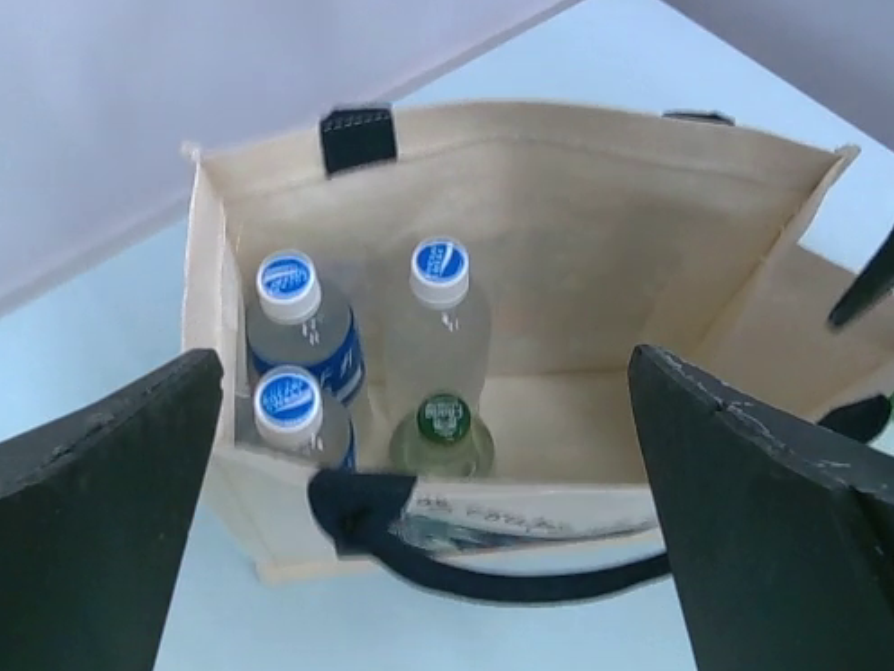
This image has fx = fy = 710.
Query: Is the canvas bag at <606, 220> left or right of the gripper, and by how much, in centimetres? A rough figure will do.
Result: Right 11 cm.
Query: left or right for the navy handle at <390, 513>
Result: Left.
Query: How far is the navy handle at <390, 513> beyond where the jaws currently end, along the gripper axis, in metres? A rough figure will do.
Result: 0.02 m.
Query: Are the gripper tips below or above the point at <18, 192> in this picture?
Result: Below.
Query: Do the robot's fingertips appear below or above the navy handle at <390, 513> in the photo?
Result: Above.
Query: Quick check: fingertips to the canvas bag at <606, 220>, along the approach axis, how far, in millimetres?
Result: 214 mm.
